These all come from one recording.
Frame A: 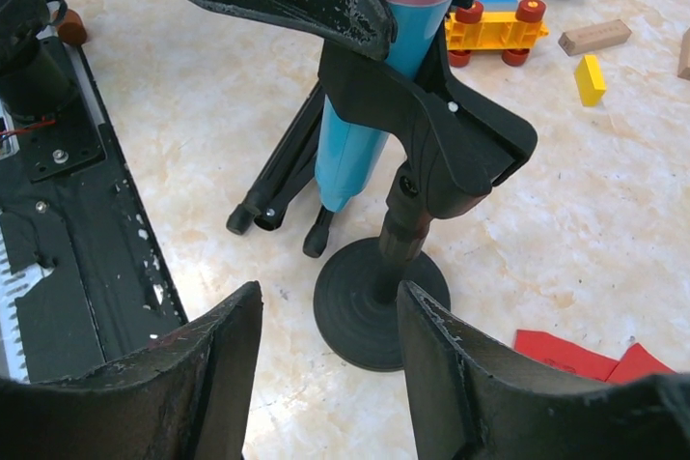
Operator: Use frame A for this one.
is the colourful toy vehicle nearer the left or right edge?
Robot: right
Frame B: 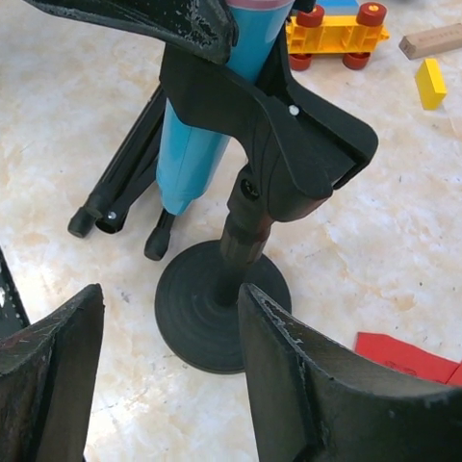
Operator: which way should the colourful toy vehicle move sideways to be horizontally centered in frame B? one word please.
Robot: left
